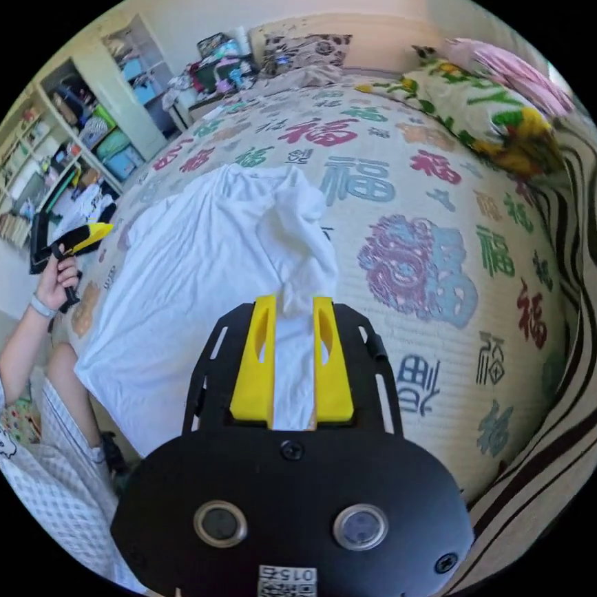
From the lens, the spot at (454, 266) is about 25.5 centimetres away.
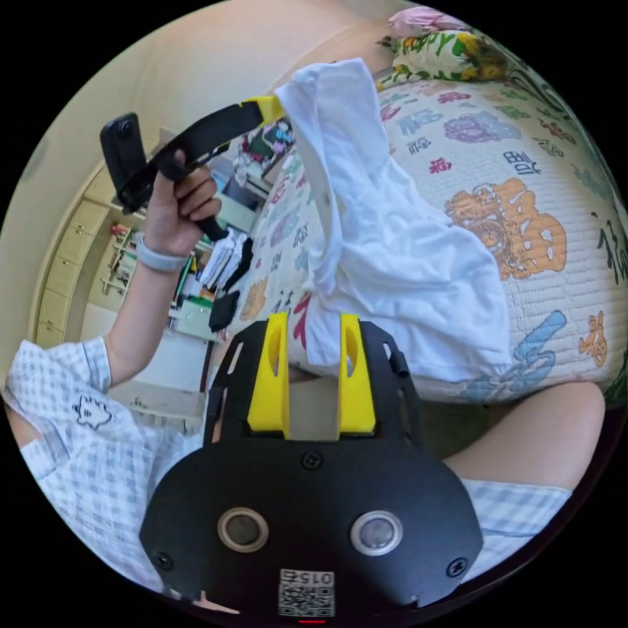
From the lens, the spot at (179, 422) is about 165.1 centimetres away.
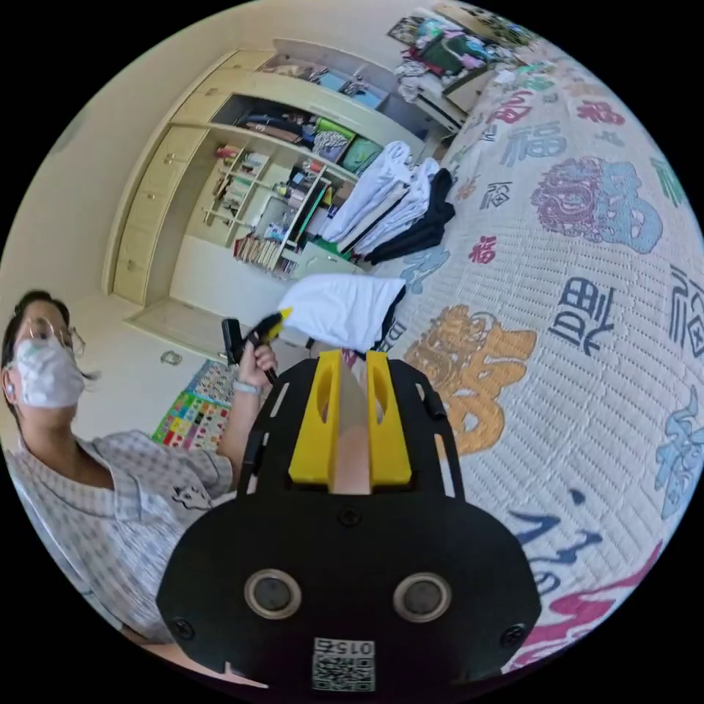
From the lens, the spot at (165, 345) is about 164.4 centimetres away.
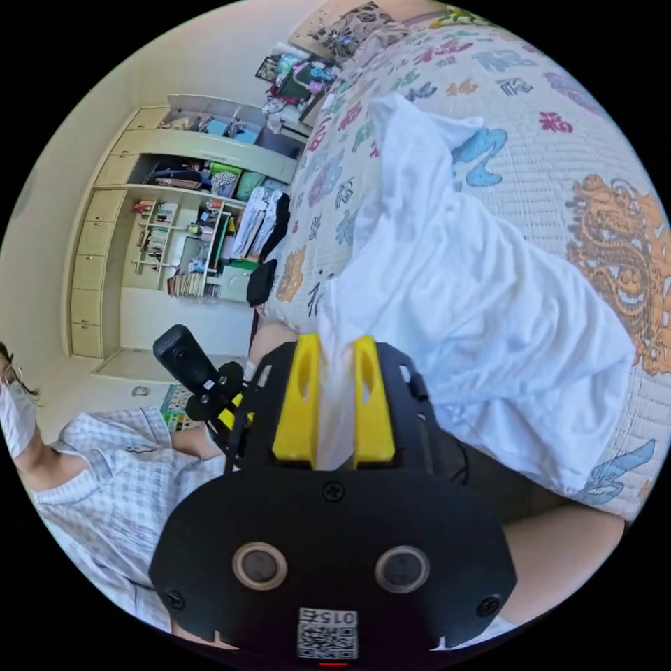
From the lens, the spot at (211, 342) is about 292.4 centimetres away.
